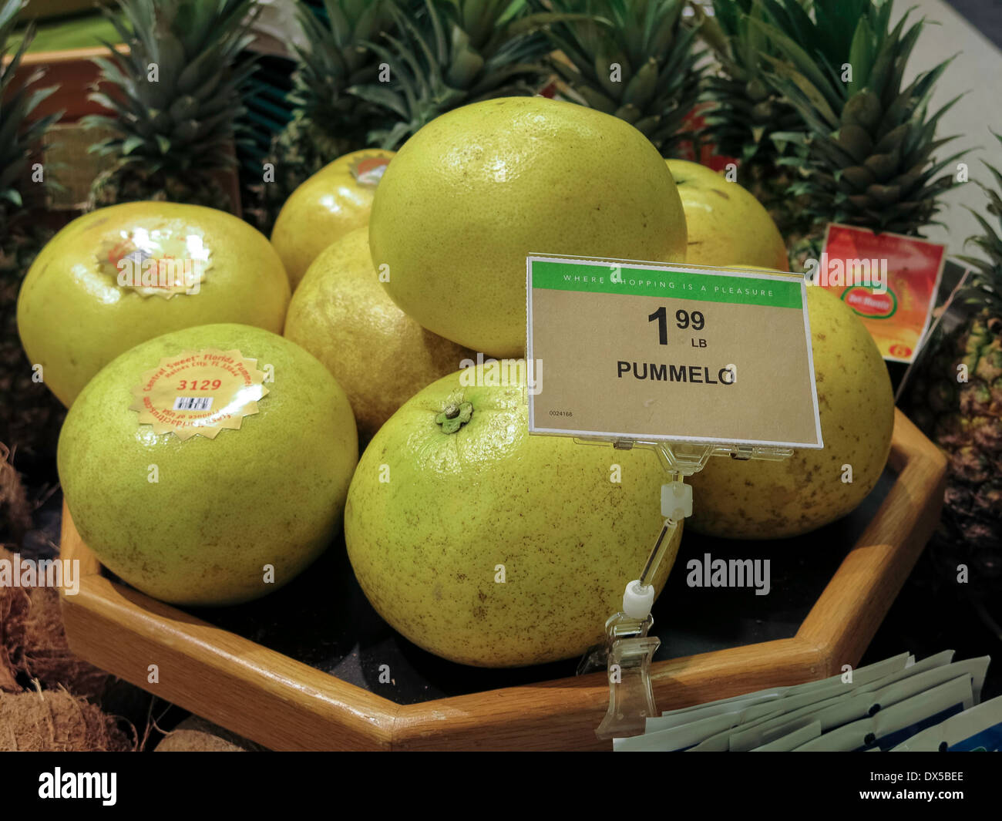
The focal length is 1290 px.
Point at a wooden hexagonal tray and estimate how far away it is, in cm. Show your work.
Location: (507, 706)
Opposite edges: (86, 657), (904, 580)
Size in pixels = √((904 - 86)² + (657 - 580)²) = 822 px
Physical size ≈ 42.8 cm
Distance = focal length · physical size / size in pixels = 1290 · 42.8 / 822 = 67.2 cm
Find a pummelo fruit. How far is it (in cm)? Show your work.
Location: (498, 526)
Opposite edges: (354, 480), (664, 580)
Size in pixels = √((664 - 354)² + (580 - 480)²) = 326 px
Physical size ≈ 15.6 cm
Distance = focal length · physical size / size in pixels = 1290 · 15.6 / 326 = 61.7 cm
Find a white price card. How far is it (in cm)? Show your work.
Location: (670, 354)
Opposite edges: (528, 332), (812, 374)
Size in pixels = √((812 - 528)² + (374 - 332)²) = 287 px
Physical size ≈ 12.7 cm
Distance = focal length · physical size / size in pixels = 1290 · 12.7 / 287 = 57.1 cm
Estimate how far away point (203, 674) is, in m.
0.663
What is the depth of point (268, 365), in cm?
69.4
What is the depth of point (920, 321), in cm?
92.2
